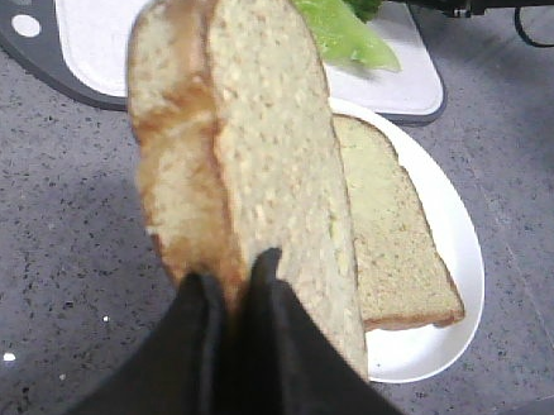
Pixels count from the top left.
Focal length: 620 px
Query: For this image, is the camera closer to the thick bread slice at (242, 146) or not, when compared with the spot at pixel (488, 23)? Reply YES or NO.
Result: YES
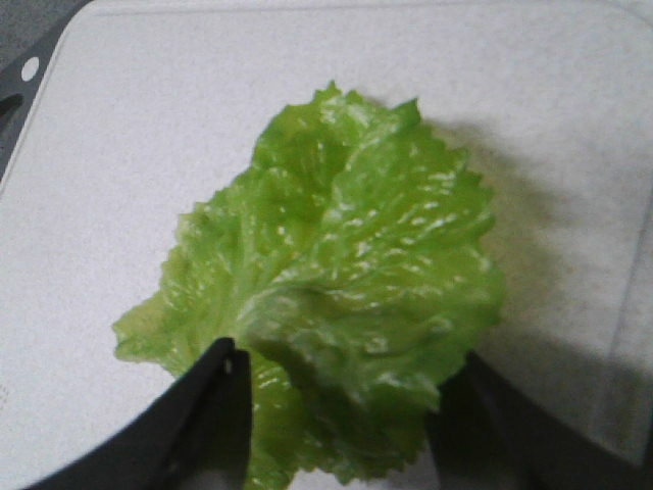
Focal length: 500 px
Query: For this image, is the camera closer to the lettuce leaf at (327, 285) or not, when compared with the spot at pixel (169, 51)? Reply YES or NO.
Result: YES
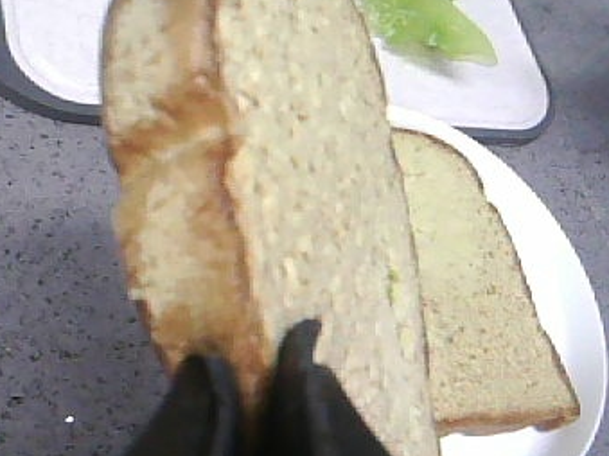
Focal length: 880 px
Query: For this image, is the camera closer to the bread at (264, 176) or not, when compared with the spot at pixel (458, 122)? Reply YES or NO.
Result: YES
